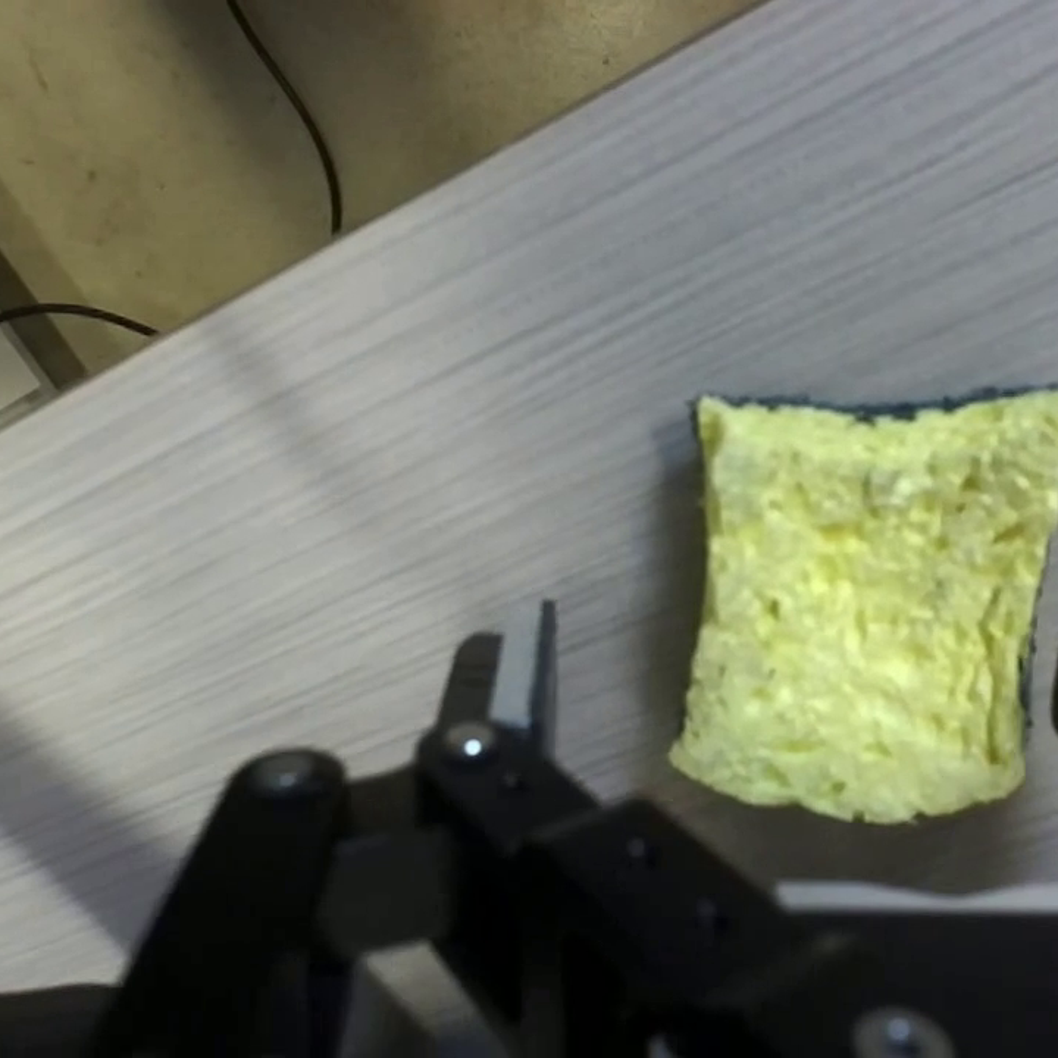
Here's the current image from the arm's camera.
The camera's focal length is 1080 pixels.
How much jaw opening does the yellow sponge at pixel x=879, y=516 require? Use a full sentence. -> Measured across, the yellow sponge at pixel x=879, y=516 comes to 0.045 m.
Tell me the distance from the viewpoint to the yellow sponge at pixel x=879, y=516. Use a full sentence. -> The distance from the camera to the yellow sponge at pixel x=879, y=516 is 0.146 m.
